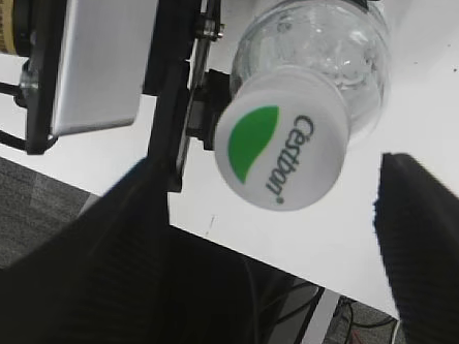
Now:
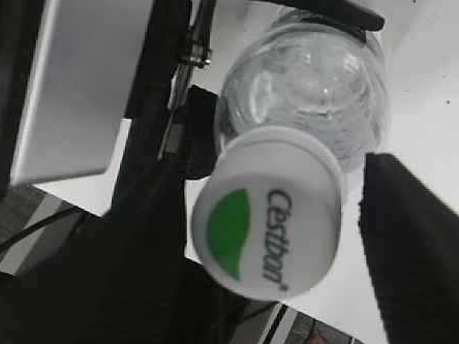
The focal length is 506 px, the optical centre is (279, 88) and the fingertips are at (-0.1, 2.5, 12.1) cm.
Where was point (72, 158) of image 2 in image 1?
[105, 109]
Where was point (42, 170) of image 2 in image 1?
[80, 119]
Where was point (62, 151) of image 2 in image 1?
[95, 102]
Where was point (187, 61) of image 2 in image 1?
[201, 35]
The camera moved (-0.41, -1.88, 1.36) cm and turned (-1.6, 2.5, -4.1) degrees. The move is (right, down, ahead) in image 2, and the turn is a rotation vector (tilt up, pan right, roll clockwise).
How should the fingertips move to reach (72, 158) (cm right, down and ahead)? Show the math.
Match in image 1: (105, 109)
Lens distortion: small
Without the rotation = (105, 109) rotated by (1.6, -2.5, 4.1) degrees = (79, 82)
Parallax in y = 82 − 158 = -76 px
Pixels from centre = 82 − 88 = -6 px
Depth = (focal length × move down − pixels from centre × move ahead) / parallax = (506 × (-1.88) − (-6) × 1.36) / (-76) = (-951.28 − (-8.16)) / (-76) = -943.12 / (-76) = 12.4 cm
Right of the camera = (x − centre x) × depth / focal length = (72 − 279) × 12.4 / 506 = -5.1 cm
Down from the camera = (y − centre y) × depth / focal length = (158 − 88) × 12.4 / 506 = 1.7 cm
From the fingertips = (right, down, depth) − fingertips = (-5.1, 1.7, 12.4) − (-0.1, 2.5, 12.1) = (-5.0, -0.8, 0.3) cm
Between the fingers? maybe
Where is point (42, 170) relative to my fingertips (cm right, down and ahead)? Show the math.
Match in image 1: (80, 119)
Lens distortion: small
Without the rotation = (80, 119) rotated by (1.6, -2.5, 4.1) degrees = (53, 90)
Parallax in y = 90 − 170 = -80 px
Pixels from centre = 90 − 88 = 2 px
Depth = (focal length × move down − pixels from centre × move ahead) / parallax = (506 × (-1.88) − 2 × 1.36) / (-80) = (-951.28 − 2.72) / (-80) = -954 / (-80) = 11.9 cm
Right of the camera = (x − centre x) × depth / focal length = (42 − 279) × 11.9 / 506 = -5.6 cm
Down from the camera = (y − centre y) × depth / focal length = (170 − 88) × 11.9 / 506 = 1.9 cm
From the fingertips = (right, down, depth) − fingertips = (-5.6, 1.9, 11.9) − (-0.1, 2.5, 12.1) = (-5.5, -0.6, -0.2) cm
Between the fingers? no
